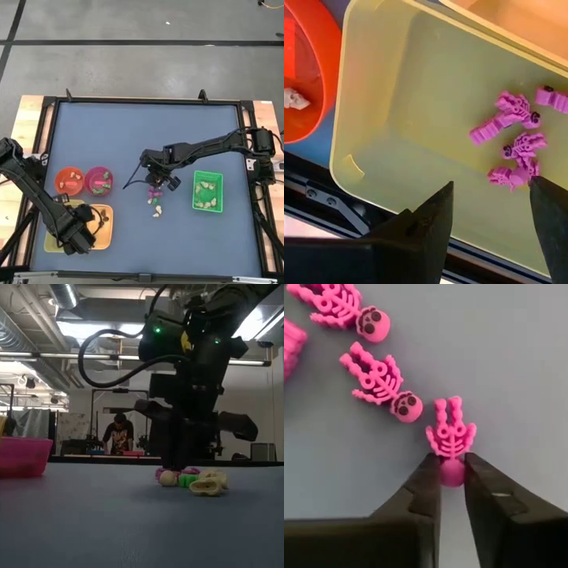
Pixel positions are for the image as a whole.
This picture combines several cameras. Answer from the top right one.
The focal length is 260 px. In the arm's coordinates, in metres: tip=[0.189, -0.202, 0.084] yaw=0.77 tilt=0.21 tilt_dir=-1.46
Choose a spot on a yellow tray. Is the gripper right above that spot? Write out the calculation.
Yellow tray: pixel (404, 94)
Going straight down, the gripper lands at: (492, 109)
Error right in the picture ≈ -0.068 m
Error up in the picture ≈ 0.007 m
Picture right, in the arm's axes = (cos(yaw), sin(yaw)) = (cos(0.77), sin(0.77)) = (0.718, 0.696)
Picture up, in the arm's axes = (-sin(yaw), cos(yaw)) = (-0.696, 0.718)
Move = error right × picture right + error up × picture up = -0.068 × (0.718, 0.696) + 0.007 × (-0.696, 0.718) = (-0.054, -0.042) m
Target = tip + move = (0.189, -0.202) + (-0.054, -0.042) = (0.135, -0.244) m
Distance to move = √((-0.054)² + (-0.042)²) = 0.068 m
Lined up (within 0.02 m)? 0.068 ≥ 0.02, so no
